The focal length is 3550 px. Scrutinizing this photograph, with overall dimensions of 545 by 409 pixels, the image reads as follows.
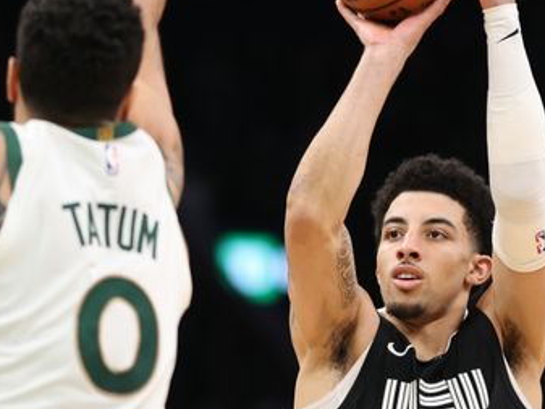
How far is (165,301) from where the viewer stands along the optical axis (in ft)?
24.9

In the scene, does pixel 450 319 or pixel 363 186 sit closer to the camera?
pixel 450 319

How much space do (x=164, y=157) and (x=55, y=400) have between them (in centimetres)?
113

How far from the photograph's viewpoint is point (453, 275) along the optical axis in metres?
10.9

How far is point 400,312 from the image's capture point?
10.7 metres

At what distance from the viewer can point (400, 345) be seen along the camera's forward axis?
35.3ft

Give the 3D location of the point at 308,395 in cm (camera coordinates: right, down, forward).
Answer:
(11, 57, 1063)

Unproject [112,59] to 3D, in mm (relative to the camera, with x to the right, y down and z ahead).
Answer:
(-334, -303, 7403)

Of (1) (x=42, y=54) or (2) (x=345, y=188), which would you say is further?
(2) (x=345, y=188)

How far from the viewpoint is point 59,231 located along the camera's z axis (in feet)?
24.0

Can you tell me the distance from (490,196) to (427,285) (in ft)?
2.35

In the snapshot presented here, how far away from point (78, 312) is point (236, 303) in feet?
79.1

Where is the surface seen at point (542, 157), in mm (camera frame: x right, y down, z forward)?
(785, -136, 10321)

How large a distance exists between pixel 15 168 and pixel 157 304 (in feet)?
1.51

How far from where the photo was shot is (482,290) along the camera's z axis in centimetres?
1133

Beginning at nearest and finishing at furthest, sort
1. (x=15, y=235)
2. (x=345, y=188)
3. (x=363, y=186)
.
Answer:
1. (x=15, y=235)
2. (x=345, y=188)
3. (x=363, y=186)

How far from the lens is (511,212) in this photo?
1035cm

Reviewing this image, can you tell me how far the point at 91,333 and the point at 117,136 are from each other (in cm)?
64

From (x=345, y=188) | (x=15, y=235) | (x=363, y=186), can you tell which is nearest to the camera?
(x=15, y=235)

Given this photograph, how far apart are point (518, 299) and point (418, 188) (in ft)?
2.23

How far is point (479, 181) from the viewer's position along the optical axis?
37.2 feet

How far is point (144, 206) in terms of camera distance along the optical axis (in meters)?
7.64
